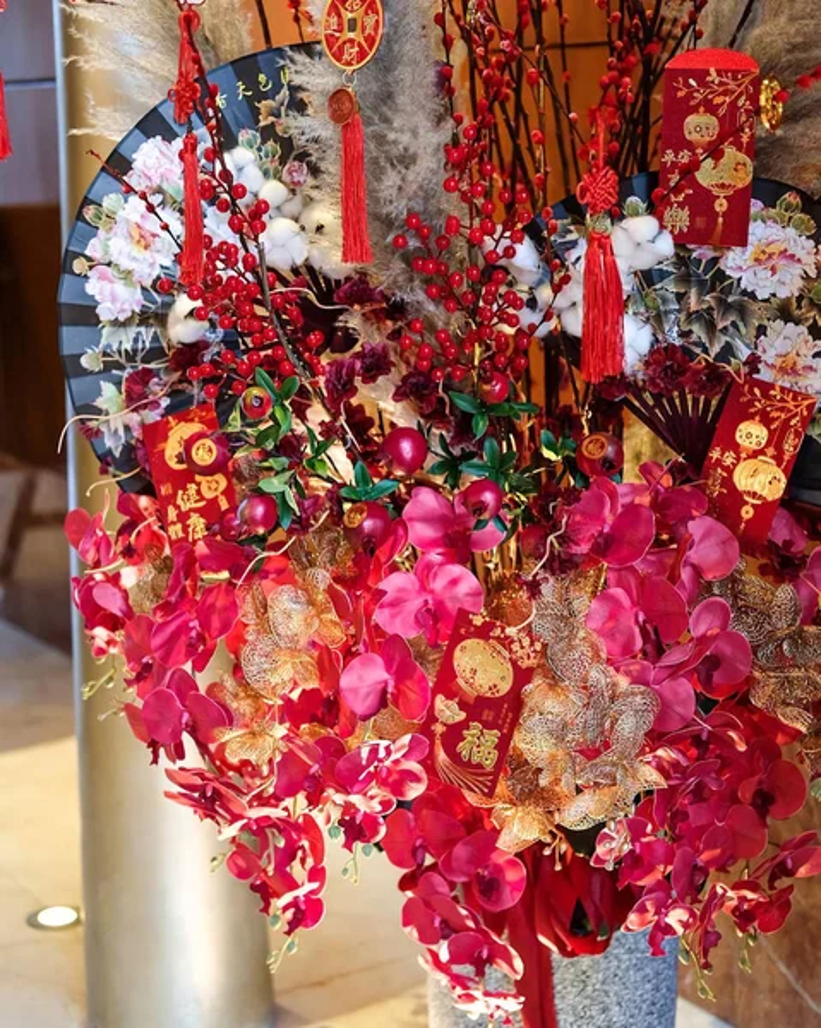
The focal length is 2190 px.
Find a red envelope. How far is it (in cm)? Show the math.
Pixel: (708, 146)
Edge pixels: (703, 244), (712, 50)
Apparent span = √((712 − 703)² + (244 − 50)²) = 194 px
Real span ≈ 16.6 cm
Depth = focal length × real span / apparent span = 2190 × 16.6 / 194 = 187.4 cm
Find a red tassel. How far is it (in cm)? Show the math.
Pixel: (600, 274)
Edge pixels: (600, 117), (600, 381)
Apparent span = 381 − 117 = 264 px
Real span ≈ 21.8 cm
Depth = focal length × real span / apparent span = 2190 × 21.8 / 264 = 180.8 cm
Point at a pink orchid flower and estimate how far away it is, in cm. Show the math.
Pixel: (427, 600)
Edge pixels: (374, 617), (480, 583)
Apparent span = √((480 − 374)² + (617 − 583)²) = 111 px
Real span ≈ 9.0 cm
Depth = focal length × real span / apparent span = 2190 × 9.0 / 111 = 177.6 cm
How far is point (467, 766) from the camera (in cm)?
179.4
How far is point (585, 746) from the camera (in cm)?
175.1
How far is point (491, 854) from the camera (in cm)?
180.3
